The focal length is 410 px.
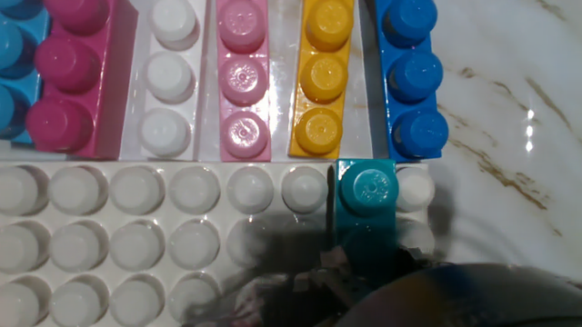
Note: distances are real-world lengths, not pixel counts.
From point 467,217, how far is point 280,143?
0.452ft

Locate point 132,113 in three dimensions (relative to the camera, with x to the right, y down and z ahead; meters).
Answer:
(-0.104, -0.033, 0.260)

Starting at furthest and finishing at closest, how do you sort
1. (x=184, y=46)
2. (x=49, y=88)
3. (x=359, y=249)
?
(x=184, y=46) → (x=49, y=88) → (x=359, y=249)

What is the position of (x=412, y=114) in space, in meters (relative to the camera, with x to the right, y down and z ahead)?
(0.065, -0.029, 0.231)

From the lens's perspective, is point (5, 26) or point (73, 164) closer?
point (5, 26)

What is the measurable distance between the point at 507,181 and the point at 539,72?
0.079 m

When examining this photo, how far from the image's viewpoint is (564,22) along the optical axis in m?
0.289

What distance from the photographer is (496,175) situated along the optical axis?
0.285 metres

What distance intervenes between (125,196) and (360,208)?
127 millimetres

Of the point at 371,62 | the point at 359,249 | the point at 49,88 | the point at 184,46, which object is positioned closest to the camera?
the point at 359,249

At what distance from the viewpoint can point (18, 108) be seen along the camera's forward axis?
0.212m

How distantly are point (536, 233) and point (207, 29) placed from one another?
0.852 feet

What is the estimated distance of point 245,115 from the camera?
23.8cm

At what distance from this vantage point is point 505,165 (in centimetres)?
28.5

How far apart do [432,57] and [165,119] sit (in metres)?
0.151

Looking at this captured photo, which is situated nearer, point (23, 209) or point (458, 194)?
point (23, 209)

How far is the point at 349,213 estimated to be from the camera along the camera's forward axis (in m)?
0.200

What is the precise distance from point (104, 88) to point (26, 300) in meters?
0.122

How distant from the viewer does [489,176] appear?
0.284 metres

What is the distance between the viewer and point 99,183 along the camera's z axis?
230 millimetres

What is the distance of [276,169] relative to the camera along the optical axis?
246 mm

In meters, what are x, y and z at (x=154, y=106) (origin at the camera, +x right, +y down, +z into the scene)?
(-0.085, -0.035, 0.245)
